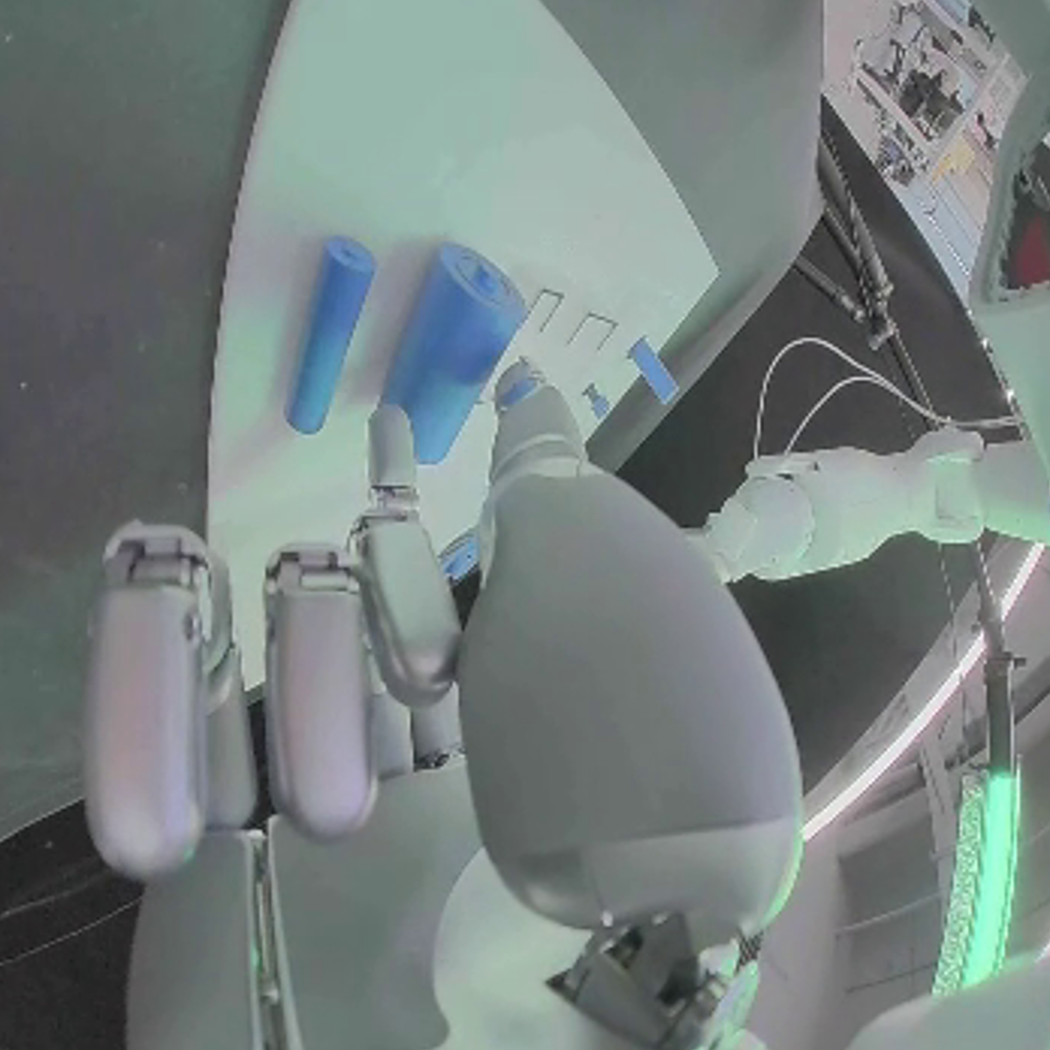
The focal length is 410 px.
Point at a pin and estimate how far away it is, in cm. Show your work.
Location: (333, 330)
Edges: (305, 434), (353, 244)
Apparent size = √((353 - 305)² + (434 - 244)²) = 196 px
Actual size ≈ 5.1 cm
Distance = focal length × actual size / apparent size = 410 × 5.1 / 196 = 10.7 cm
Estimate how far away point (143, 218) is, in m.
0.061
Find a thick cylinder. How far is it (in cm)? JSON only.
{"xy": [454, 342], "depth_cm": 11.9}
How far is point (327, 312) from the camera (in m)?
0.099
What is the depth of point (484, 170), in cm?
10.6
